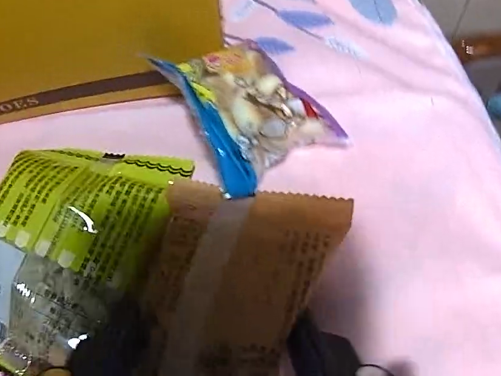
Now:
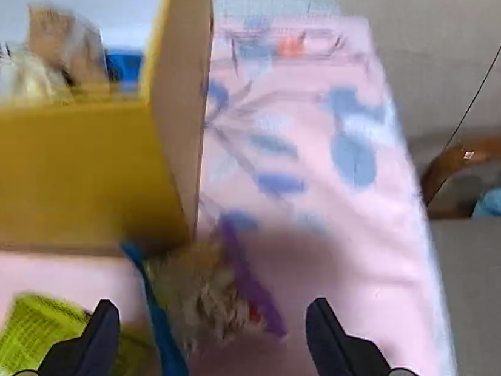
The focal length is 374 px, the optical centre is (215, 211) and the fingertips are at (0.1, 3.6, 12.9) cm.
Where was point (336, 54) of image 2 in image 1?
out of view
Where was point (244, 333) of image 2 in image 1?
[304, 132]
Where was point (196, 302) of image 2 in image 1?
[246, 97]
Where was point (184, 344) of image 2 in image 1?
[242, 137]
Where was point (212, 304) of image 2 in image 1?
[265, 98]
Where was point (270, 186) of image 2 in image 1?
[294, 22]
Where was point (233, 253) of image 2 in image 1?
[270, 67]
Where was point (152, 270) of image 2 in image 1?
[190, 70]
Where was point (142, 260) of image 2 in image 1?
[176, 65]
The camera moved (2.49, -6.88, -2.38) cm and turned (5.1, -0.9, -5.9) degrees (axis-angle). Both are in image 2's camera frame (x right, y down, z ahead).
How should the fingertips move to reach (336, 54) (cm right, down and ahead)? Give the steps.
Match in image 1: out of view, so can't triangulate
Depth ≈ 28.3 cm
Right of the camera ≈ 10.2 cm
Down from the camera ≈ -13.2 cm
From the fingertips = (right, down, depth) − fingertips = (10.2, -13.2, 28.3) − (0.1, 3.6, 12.9) = (10.1, -16.8, 15.4) cm
Between the fingers? no
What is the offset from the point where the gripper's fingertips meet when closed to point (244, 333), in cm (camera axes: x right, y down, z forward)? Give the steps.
Match in image 1: (304, 132)
Lens distortion: small
Without the rotation = (304, 132) rotated by (-5.1, 0.9, 5.9) degrees = (315, 176)
Shift in y = 176 − 333 = -157 px
Pixels from centre = 176 − 211 = -35 px
Depth = (focal length × move down − pixels from centre × move ahead) ÷ shift = (374 × (-6.88) − (-35) × (-2.38)) ÷ (-157) = (-2573.12 − 83.3) ÷ (-157) = -2656.42 ÷ (-157) = 16.9 cm
Right of the camera ≈ 1.3 cm
Down from the camera ≈ 5.7 cm
From the fingertips = (right, down, depth) − fingertips = (1.3, 5.7, 16.9) − (0.1, 3.6, 12.9) = (1.2, 2.1, 4.0) cm
Between the fingers? no
